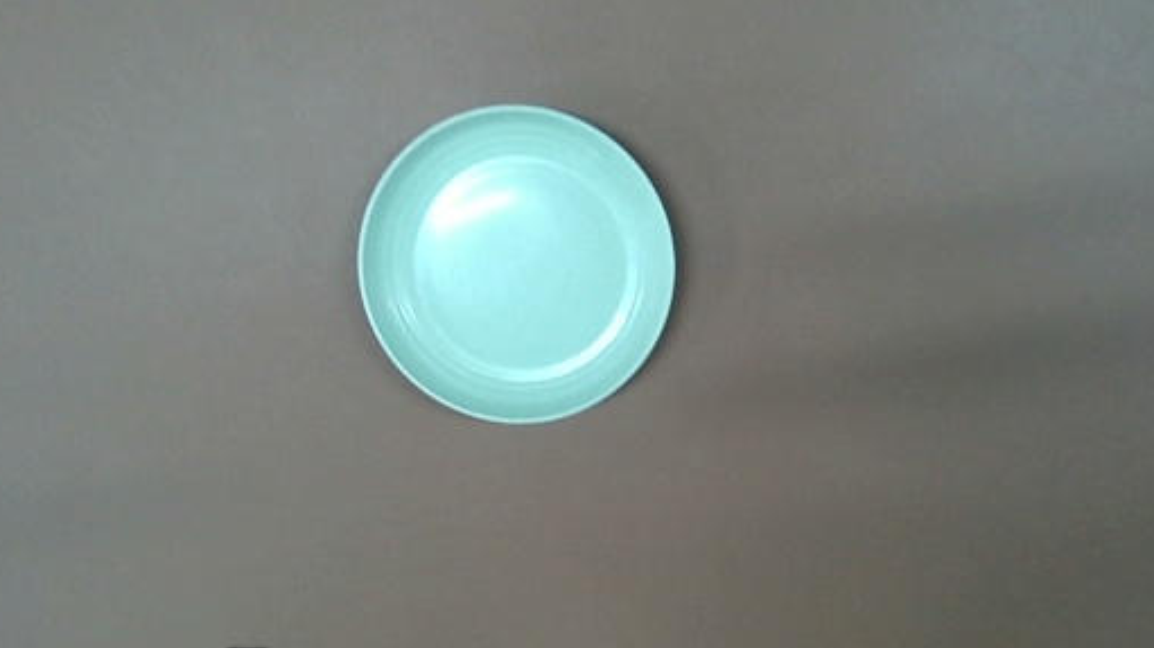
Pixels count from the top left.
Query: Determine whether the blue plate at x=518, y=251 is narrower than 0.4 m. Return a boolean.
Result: True
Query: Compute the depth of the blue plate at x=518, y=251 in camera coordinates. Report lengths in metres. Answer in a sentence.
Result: From the lens, the blue plate at x=518, y=251 is about 0.567 m away.
